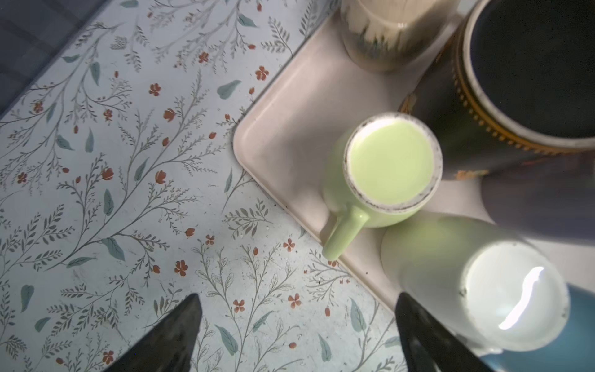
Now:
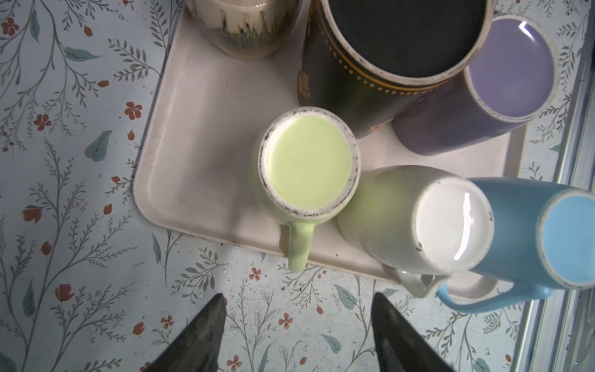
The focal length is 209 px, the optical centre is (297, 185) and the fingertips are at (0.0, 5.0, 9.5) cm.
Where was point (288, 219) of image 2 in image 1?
[349, 200]
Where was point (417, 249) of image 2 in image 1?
[460, 294]
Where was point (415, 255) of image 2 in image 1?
[455, 300]
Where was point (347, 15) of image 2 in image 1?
[485, 51]
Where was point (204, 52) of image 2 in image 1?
[333, 50]
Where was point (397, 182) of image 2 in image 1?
[464, 229]
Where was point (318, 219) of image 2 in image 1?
[376, 212]
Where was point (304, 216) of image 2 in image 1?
[366, 203]
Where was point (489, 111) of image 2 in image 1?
out of view
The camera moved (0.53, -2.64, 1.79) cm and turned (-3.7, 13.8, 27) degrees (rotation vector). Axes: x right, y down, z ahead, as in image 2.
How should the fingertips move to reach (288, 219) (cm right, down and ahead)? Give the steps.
In image 1: (349, 200)
Lens distortion: small
Corrected for the turn = (349, 200) rotated by (3.7, -13.8, -27) degrees = (297, 174)
Shift in y = 174 - 219 = -45 px
Pixels from centre = 174 - 185 = -11 px
Depth = (focal length × move down - pixels from centre × move ahead) / shift = (209 × (-2.64) - (-11) × 1.79) / (-45) = (-551.76 - (-19.69)) / (-45) = -532.07 / (-45) = 11.8 cm
Right of the camera = (x - centre x) × depth / focal length = (288 - 297) × 11.8 / 209 = -0.5 cm
Down from the camera = (y - centre y) × depth / focal length = (219 - 185) × 11.8 / 209 = 1.9 cm
From the fingertips = (right, down, depth) - fingertips = (-0.5, 1.9, 11.8) - (0.0, 5.0, 9.5) = (-0.5, -3.1, 2.3) cm
Between the fingers? no
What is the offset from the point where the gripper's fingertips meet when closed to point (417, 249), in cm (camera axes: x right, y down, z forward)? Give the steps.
In image 1: (460, 294)
Lens distortion: small
Corrected for the turn = (460, 294) rotated by (3.7, -13.8, -27) degrees = (412, 203)
Shift in y = 203 - 249 = -46 px
Pixels from centre = 203 - 185 = 18 px
Depth = (focal length × move down - pixels from centre × move ahead) / shift = (209 × (-2.64) - 18 × 1.79) / (-46) = (-551.76 - 32.22) / (-46) = -583.98 / (-46) = 12.7 cm
Right of the camera ≈ 7.4 cm
Down from the camera ≈ 3.7 cm
From the fingertips = (right, down, depth) - fingertips = (7.4, 3.7, 12.7) - (0.0, 5.0, 9.5) = (7.4, -1.3, 3.2) cm
Between the fingers? no
